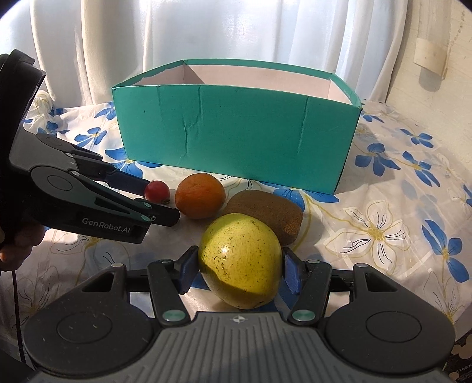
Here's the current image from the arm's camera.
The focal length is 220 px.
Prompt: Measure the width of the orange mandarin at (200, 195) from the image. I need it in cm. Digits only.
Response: 4.4

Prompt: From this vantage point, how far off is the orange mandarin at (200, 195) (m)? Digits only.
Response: 0.191

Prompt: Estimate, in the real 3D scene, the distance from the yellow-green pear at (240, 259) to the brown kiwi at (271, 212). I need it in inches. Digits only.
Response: 2.8

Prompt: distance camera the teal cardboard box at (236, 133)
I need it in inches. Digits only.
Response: 8.6

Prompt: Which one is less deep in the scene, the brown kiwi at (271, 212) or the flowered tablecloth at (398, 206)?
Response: brown kiwi

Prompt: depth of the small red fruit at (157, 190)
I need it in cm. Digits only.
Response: 21.1

